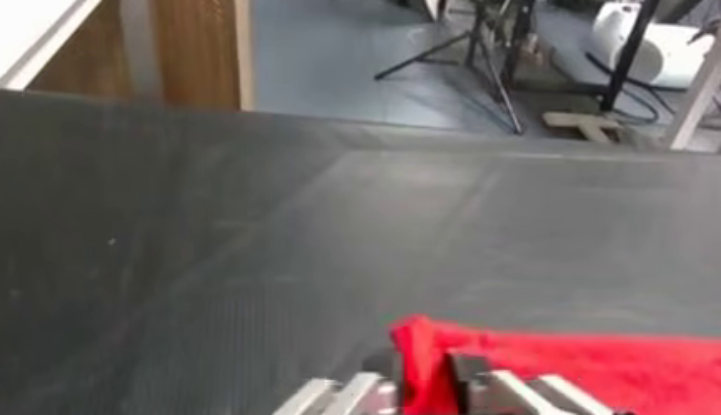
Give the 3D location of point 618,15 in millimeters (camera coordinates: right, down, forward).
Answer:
(1246, -922, 2575)

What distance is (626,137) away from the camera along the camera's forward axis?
2.074 metres

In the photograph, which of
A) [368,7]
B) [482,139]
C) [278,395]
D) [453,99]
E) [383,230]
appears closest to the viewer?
[278,395]

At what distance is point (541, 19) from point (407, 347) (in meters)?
3.290

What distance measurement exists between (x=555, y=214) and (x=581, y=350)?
0.093m

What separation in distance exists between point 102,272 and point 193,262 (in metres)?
0.037

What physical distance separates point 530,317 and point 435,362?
0.051 m

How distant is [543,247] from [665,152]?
16.9cm

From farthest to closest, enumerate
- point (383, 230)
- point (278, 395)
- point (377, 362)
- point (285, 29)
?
point (285, 29) → point (383, 230) → point (377, 362) → point (278, 395)

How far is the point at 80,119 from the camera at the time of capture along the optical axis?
0.330 metres

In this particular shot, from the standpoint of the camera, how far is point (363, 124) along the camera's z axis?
14.40 inches

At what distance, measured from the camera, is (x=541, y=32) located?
296.7 cm

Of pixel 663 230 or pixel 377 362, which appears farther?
pixel 663 230

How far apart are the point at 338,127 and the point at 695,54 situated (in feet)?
8.925

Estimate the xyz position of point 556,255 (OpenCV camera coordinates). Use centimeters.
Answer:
(10.6, 2.6, 28.5)

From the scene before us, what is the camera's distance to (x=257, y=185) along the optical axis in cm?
30.2

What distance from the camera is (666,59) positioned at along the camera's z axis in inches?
94.40

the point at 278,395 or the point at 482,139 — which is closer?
the point at 278,395

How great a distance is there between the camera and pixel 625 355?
246 mm

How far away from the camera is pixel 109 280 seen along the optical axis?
0.785 ft

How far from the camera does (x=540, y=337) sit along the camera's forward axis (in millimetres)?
249

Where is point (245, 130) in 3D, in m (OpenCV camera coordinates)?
(-0.069, -0.046, 0.341)

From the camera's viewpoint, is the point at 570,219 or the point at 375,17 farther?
the point at 375,17
